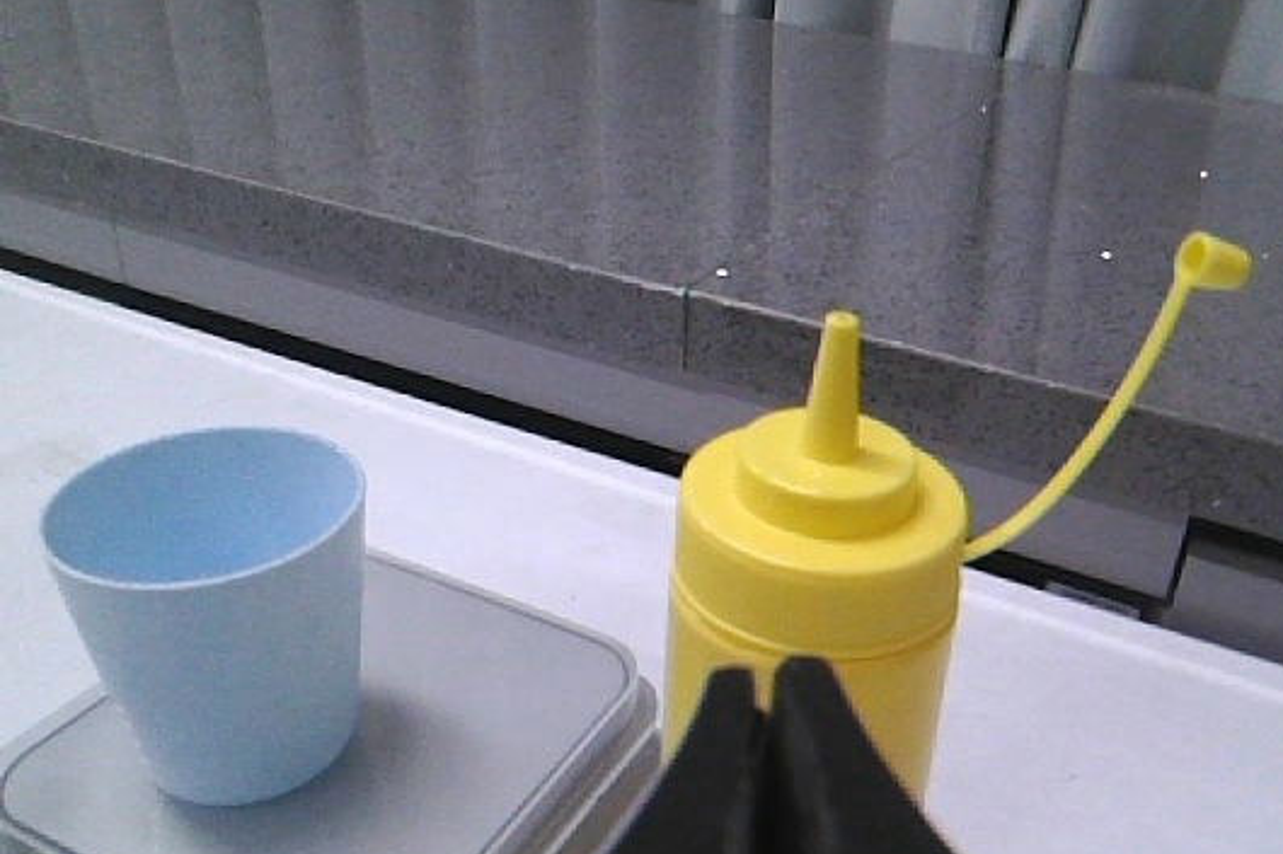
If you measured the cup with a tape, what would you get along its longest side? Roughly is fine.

10 centimeters

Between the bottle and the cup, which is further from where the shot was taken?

the cup

